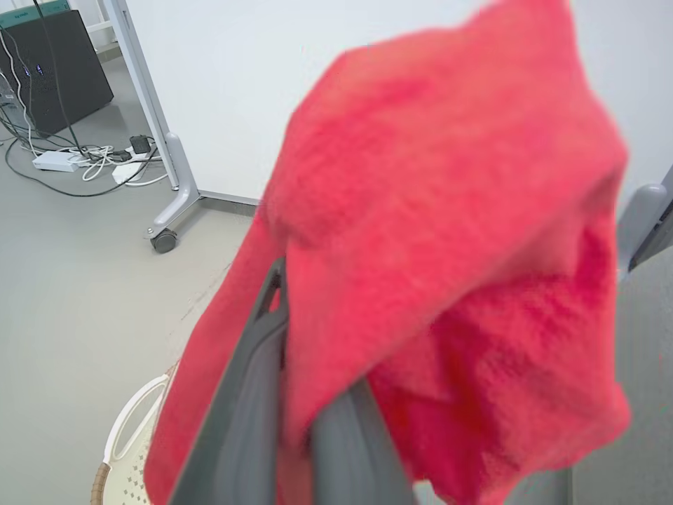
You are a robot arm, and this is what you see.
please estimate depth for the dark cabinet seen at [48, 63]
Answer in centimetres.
132.6
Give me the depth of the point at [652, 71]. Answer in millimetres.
464
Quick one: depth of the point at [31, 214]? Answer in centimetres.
96.9
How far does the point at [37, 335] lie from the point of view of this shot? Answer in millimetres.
639
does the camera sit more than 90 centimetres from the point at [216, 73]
no
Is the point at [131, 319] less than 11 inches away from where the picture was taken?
no
